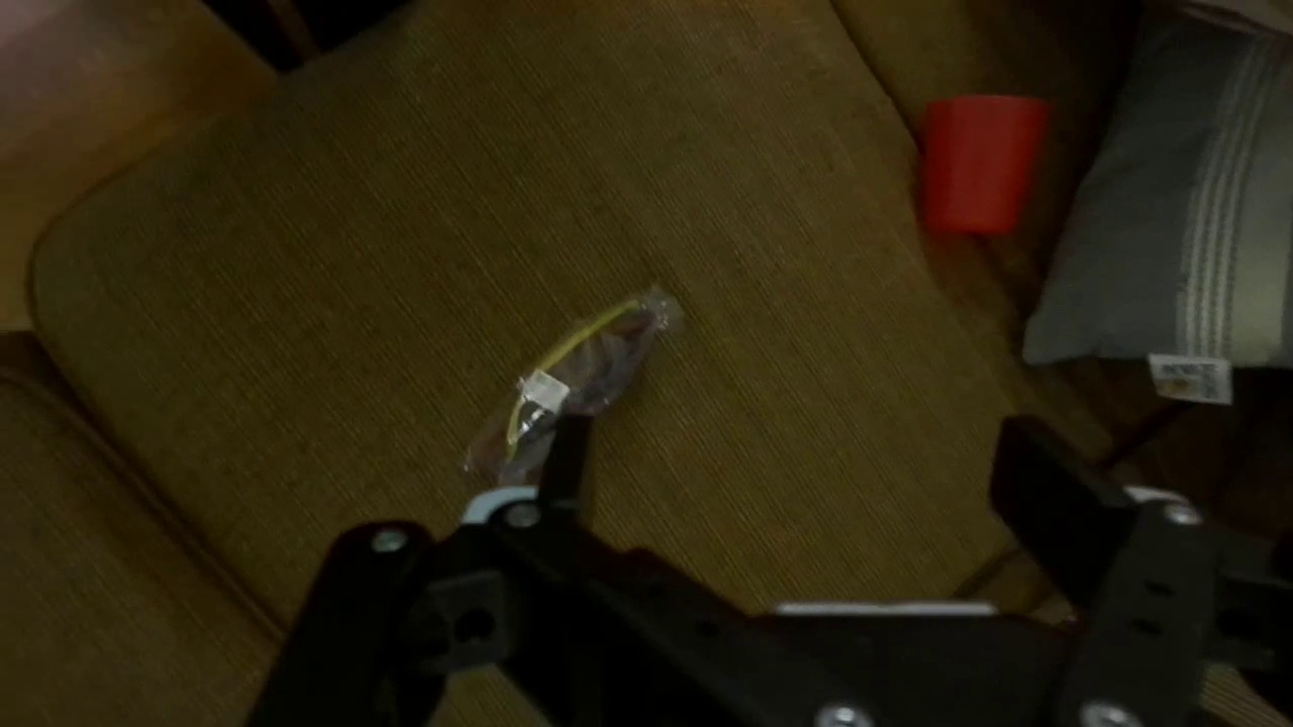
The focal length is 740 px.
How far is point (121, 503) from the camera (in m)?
0.426
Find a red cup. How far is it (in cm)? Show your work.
Position in the image: (979, 168)
Endpoints: (979, 236), (983, 94)
Span in the image = √((983 − 979)² + (236 − 94)²) = 142 px
Real span ≈ 8.9 cm
Distance = focal length × real span / span in the image = 740 × 8.9 / 142 = 46.4 cm
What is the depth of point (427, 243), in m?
0.457
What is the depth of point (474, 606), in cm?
11.3
